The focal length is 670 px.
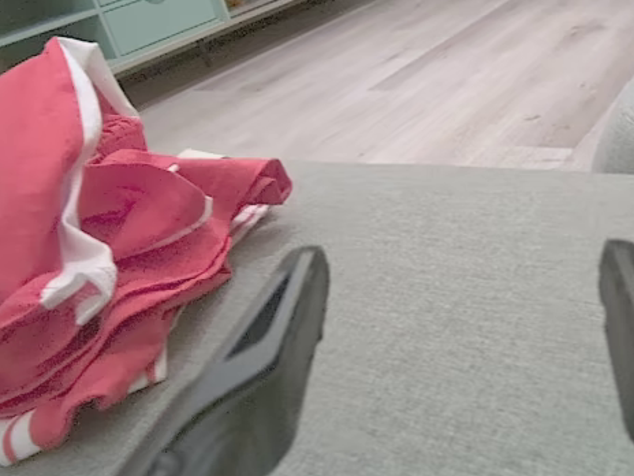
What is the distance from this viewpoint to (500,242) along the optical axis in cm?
31.0

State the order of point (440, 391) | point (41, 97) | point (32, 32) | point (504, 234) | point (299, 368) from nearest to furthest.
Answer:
1. point (299, 368)
2. point (440, 391)
3. point (504, 234)
4. point (41, 97)
5. point (32, 32)

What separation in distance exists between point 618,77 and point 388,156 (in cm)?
58.4

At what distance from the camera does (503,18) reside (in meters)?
2.174

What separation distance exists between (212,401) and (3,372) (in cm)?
25.9

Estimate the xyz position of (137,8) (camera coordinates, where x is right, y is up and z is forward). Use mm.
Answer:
(-534, 696, 2163)

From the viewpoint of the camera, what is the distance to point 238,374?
8.3 cm

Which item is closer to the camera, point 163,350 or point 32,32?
point 163,350

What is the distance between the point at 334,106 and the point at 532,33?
0.666 metres

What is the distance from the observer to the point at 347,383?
252mm

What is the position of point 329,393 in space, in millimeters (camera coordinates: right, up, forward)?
(5, -56, 252)

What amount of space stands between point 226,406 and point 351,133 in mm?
1534

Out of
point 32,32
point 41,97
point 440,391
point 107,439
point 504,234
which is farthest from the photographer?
point 32,32

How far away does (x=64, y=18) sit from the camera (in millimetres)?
2087

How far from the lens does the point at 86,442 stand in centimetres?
27.5

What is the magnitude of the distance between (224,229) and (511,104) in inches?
49.60

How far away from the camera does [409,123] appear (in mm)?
1546

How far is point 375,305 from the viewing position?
0.956 feet

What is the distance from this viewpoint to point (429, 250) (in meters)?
0.321

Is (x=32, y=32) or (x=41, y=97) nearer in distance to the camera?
(x=41, y=97)

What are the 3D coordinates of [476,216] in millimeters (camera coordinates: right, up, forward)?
(82, 11, 342)

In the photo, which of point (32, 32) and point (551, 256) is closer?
point (551, 256)

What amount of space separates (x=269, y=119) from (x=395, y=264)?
157.6 centimetres
